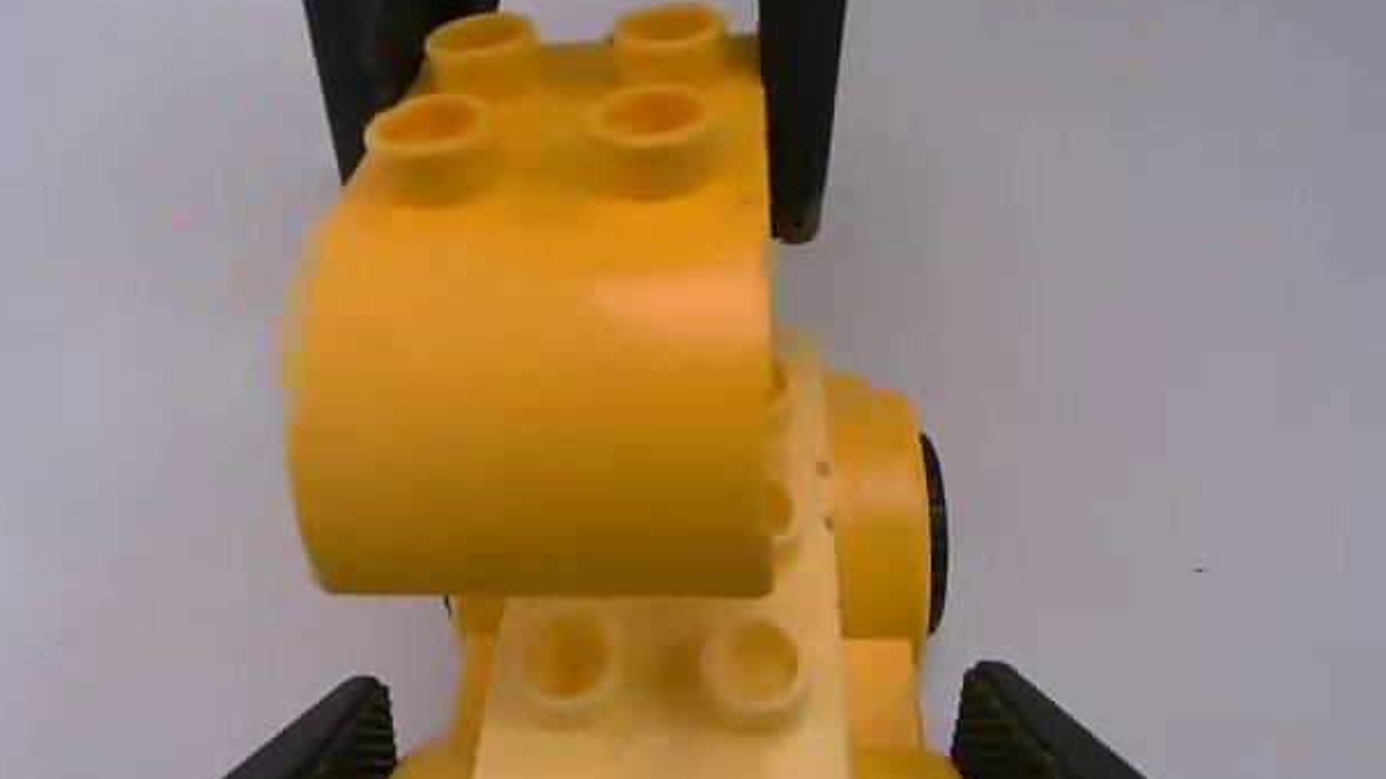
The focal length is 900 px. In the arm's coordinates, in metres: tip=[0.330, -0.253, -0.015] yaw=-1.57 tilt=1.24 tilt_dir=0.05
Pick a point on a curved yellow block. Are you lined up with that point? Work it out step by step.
Curved yellow block: at (529, 403)
Going straight down, the gripper lands at: (674, 722)
Gap right in the image ≈ -0.001 m
Gap up in the image ≈ -0.003 m
Image right, in the arm's axes = (cos(yaw), sin(yaw)) = (cos(-1.57), sin(-1.57)) = (0.001, -1.000)
Image up, in the arm's axes = (-sin(yaw), cos(yaw)) = (1.000, 0.001)
Move = gap right * image right + gap up * image up = -0.001 * (0.001, -1.000) + (-0.003) * (1.000, 0.001) = (-0.003, 0.001) m
Target = tip + move = (0.330, -0.253) + (-0.003, 0.001) = (0.327, -0.252) m
Length of the move = sqrt((-0.003)^2 + 0.001^2) = 0.003 m
Lined up (within 0.02 m)? 0.003 < 0.02, so yes
